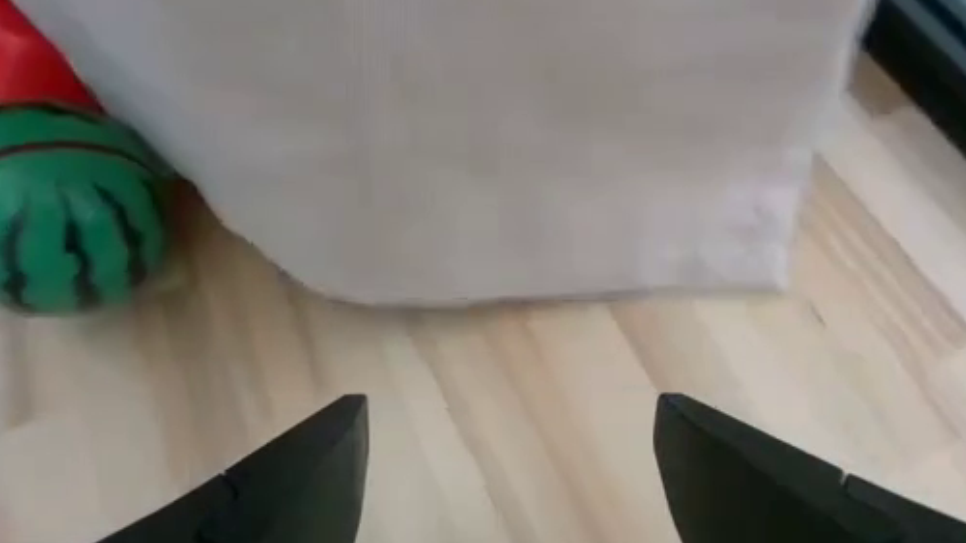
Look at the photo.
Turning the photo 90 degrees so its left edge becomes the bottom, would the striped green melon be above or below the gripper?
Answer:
Below.
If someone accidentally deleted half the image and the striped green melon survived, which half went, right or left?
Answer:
Right.
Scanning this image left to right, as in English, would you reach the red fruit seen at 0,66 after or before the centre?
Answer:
Before.
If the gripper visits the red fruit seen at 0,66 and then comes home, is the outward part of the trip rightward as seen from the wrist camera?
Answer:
No.
